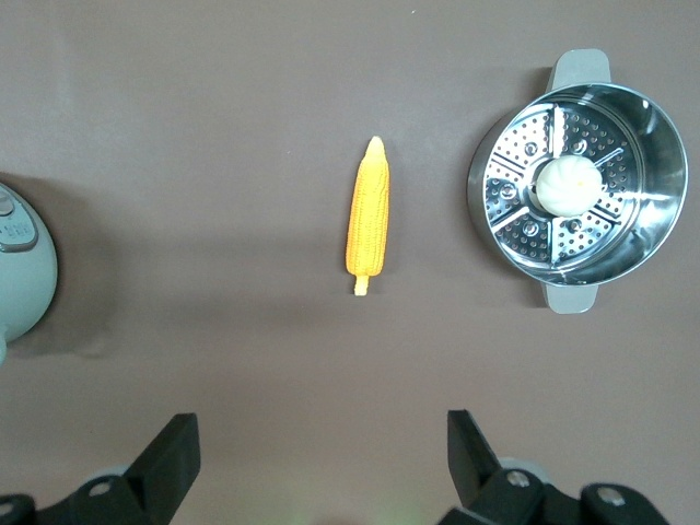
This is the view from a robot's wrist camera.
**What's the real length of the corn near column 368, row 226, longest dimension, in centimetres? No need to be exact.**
About 21 centimetres, I think.

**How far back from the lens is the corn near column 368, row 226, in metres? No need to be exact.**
Somewhere near 0.54 metres.

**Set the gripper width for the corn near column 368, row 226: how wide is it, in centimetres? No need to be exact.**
About 5 centimetres across.

